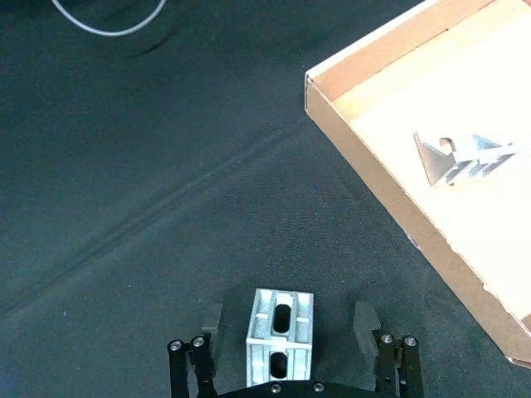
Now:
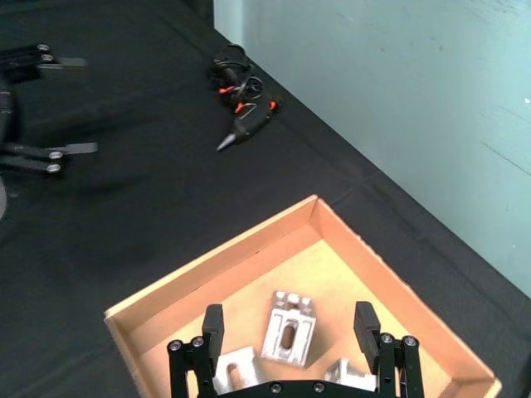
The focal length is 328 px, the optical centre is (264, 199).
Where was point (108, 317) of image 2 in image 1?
[311, 77]
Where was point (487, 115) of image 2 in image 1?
out of view
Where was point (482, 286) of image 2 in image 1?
out of view
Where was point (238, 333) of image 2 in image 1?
[438, 112]
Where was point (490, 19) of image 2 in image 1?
out of view
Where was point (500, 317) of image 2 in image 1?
out of view
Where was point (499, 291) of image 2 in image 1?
out of view
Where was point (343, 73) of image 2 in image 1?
out of view
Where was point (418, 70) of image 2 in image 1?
out of view
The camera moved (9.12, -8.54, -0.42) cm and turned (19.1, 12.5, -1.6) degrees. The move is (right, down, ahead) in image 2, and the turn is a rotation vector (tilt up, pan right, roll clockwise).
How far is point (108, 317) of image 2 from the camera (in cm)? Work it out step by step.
In image 1: (311, 77)
Lens distortion: small
Corrected for the turn = (311, 77) rotated by (-19.1, -12.5, 1.6) degrees = (239, 193)
Parallax in x = 239 - 108 = 131 px
Pixels from centre = 239 - 264 = -25 px
Depth = (focal length * move right - pixels from centre * move ahead) / parallax = (328 * 9.12 - (-25) * (-0.42)) / 131 = (2991.36 - 10.5) / 131 = 2980.86 / 131 = 22.8 cm
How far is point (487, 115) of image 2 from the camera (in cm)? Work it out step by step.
In image 1: out of view, so can't triangulate
Depth ~ 53.0 cm
